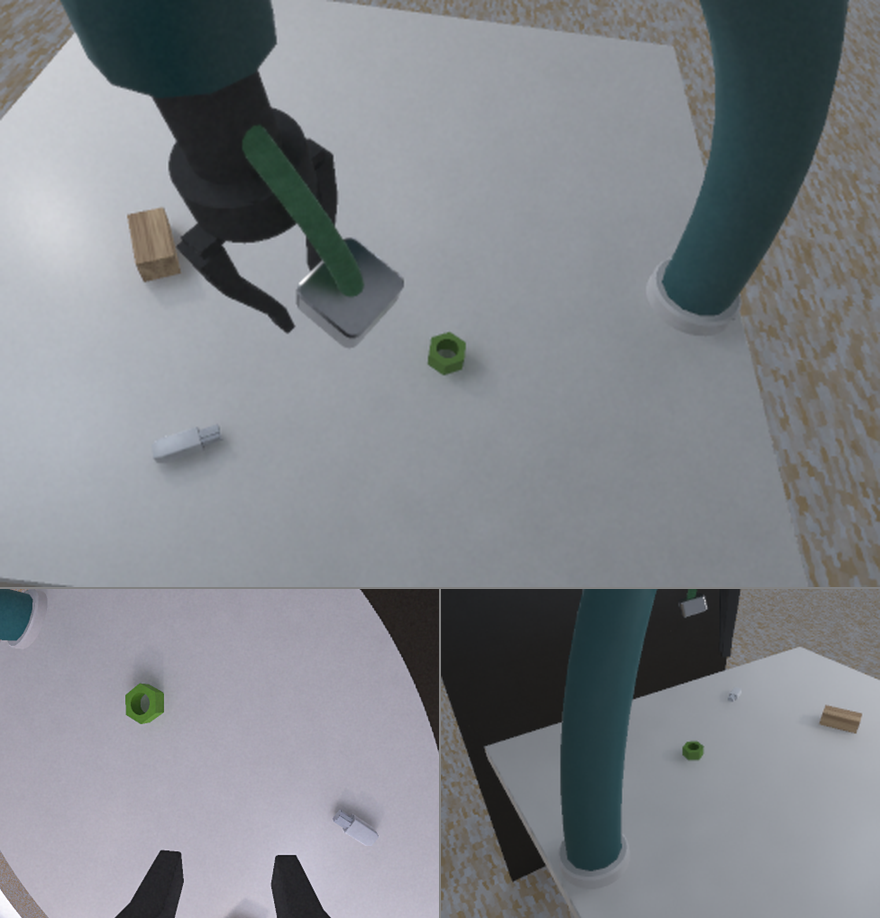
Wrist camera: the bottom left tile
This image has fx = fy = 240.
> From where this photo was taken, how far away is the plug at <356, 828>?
Around 18.5 centimeters
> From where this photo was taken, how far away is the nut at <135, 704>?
Around 21.6 centimeters
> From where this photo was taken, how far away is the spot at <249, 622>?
Around 18.6 centimeters
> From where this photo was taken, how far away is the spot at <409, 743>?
Around 17.1 centimeters
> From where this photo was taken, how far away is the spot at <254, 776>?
Around 21.2 centimeters
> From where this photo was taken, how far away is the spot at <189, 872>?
Around 25.2 centimeters
